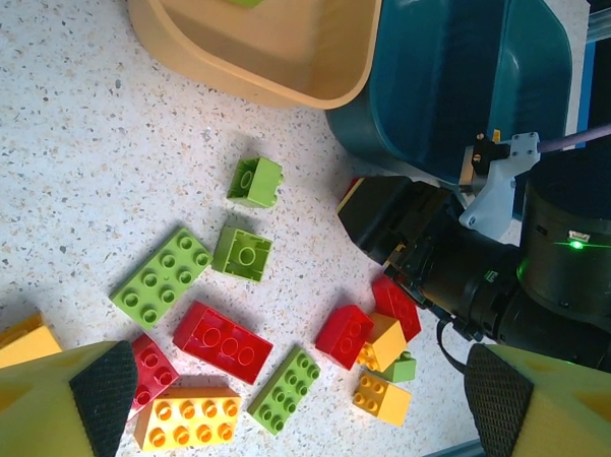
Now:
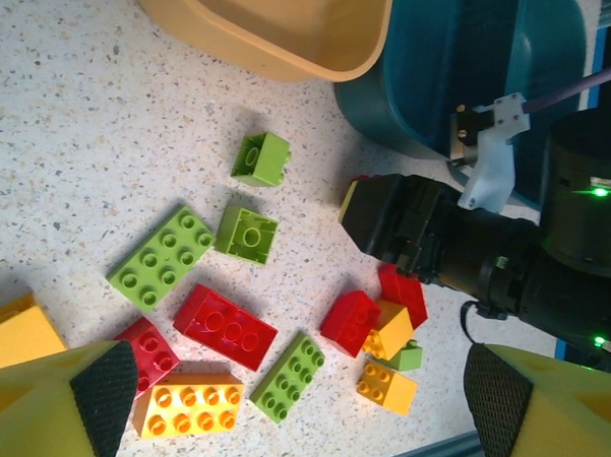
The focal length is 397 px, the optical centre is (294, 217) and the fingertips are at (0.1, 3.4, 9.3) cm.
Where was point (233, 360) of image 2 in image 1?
[230, 373]
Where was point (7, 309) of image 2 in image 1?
[17, 328]
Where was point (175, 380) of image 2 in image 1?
[175, 394]
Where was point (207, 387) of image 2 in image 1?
[206, 400]
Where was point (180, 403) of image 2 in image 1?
[179, 416]
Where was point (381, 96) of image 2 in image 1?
[368, 119]
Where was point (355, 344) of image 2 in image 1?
[349, 357]
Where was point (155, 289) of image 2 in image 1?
[155, 308]
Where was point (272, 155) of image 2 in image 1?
[265, 178]
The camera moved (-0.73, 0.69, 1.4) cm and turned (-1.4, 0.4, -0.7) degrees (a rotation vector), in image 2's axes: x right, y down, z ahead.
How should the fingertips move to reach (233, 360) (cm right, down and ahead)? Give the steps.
In image 1: (230, 373)
Lens distortion: small
Corrected for the turn = (230, 373) rotated by (1.4, -0.4, 0.7) degrees = (226, 361)
Shift in x = 226 - 233 = -7 px, too small to triangulate
Depth ≈ 25.8 cm
Right of the camera = (x - centre x) × depth / focal length = (233 - 294) × 25.8 / 397 = -4.0 cm
Down from the camera = (y - centre y) × depth / focal length = (360 - 217) × 25.8 / 397 = 9.3 cm
Offset = (right, down, depth) - fingertips = (-4.0, 9.3, 25.8) - (0.1, 3.4, 9.3) = (-4.1, 5.9, 16.5) cm
Is that point where the fingertips would close? no
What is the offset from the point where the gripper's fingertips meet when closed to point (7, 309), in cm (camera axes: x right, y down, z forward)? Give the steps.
In image 1: (17, 328)
Lens distortion: small
Corrected for the turn = (17, 328) rotated by (1.4, -0.4, 0.7) degrees = (13, 315)
Shift in x = 13 - 7 = 6 px, too small to triangulate
Depth ≈ 19.5 cm
Right of the camera ≈ -14.3 cm
Down from the camera ≈ 4.6 cm
Offset = (right, down, depth) - fingertips = (-14.3, 4.6, 19.5) - (0.1, 3.4, 9.3) = (-14.4, 1.2, 10.2) cm
Is that point where the fingertips would close? no
